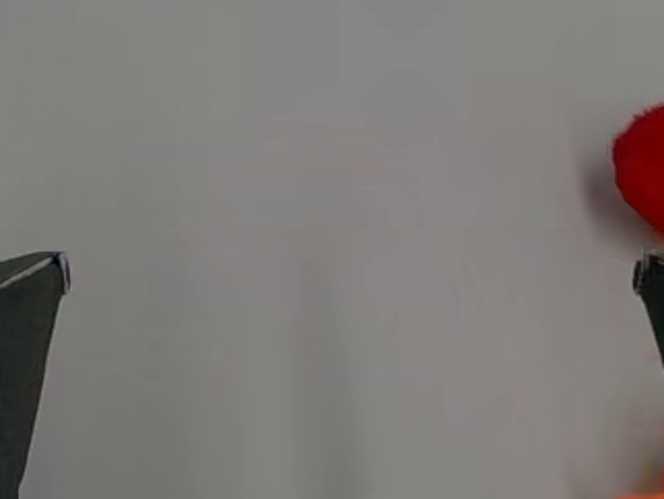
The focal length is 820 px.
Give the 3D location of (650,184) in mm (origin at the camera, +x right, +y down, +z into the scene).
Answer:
(90, -18, 231)

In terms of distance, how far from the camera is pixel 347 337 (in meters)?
0.234

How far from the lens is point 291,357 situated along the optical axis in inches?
9.05

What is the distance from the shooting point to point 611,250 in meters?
0.253

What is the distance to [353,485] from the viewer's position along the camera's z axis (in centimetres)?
21.3

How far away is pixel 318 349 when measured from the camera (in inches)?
9.12

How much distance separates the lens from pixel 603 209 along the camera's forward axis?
26.0 centimetres

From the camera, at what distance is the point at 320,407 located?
0.733ft

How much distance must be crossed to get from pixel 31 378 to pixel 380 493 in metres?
0.139

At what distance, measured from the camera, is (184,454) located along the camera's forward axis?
21.4 centimetres

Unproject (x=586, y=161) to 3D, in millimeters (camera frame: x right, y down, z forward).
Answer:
(84, -29, 270)

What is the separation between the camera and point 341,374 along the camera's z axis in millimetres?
228

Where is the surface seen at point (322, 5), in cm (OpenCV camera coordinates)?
(-0.4, -9.4, 30.9)
